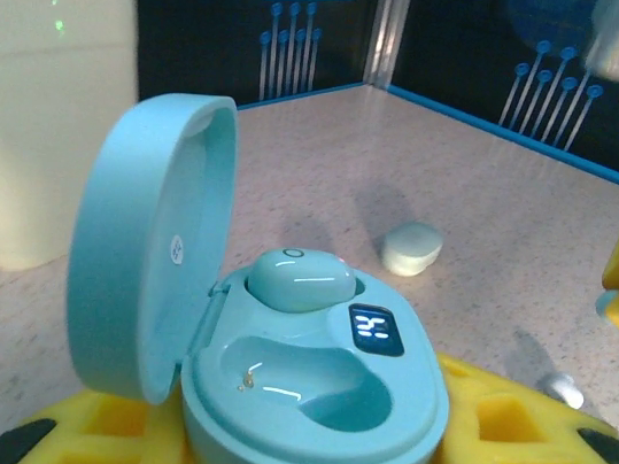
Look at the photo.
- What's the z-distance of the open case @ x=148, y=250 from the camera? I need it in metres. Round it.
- around 0.05 metres
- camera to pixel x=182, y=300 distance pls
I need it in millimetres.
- around 80 millimetres
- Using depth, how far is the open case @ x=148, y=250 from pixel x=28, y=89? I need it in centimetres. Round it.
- around 27 centimetres
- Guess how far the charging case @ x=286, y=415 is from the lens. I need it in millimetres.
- around 55 millimetres
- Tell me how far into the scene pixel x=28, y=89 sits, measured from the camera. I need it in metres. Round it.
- around 0.26 metres
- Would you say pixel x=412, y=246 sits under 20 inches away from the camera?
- yes
